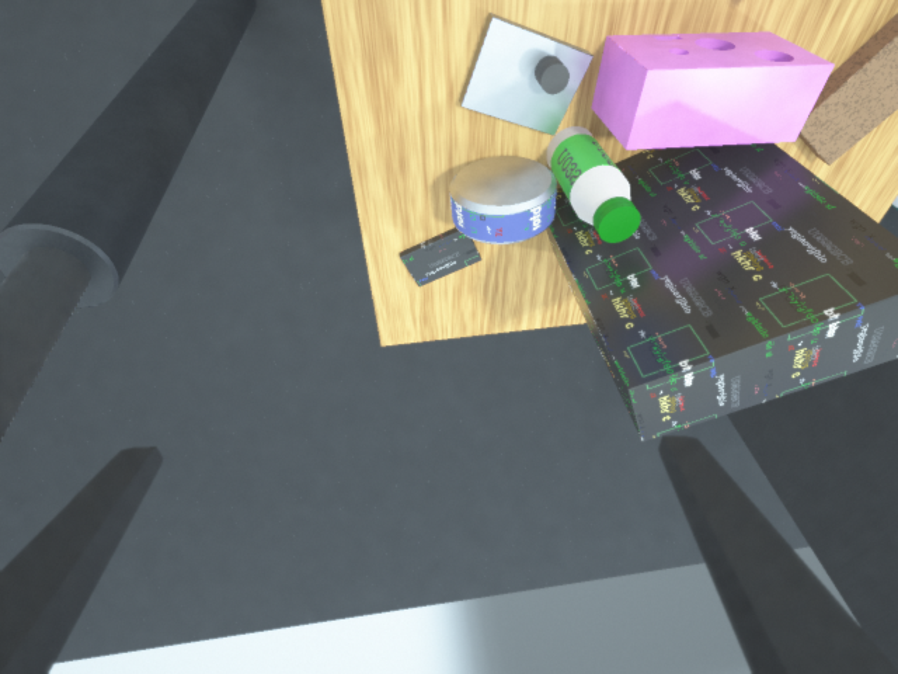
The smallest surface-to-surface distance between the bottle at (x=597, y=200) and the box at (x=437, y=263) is 90 millimetres.
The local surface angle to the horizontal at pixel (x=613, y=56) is 90 degrees.
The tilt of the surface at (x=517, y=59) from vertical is 90 degrees.
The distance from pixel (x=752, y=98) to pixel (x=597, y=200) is 122 millimetres.
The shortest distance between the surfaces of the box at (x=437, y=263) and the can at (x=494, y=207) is 28 millimetres.
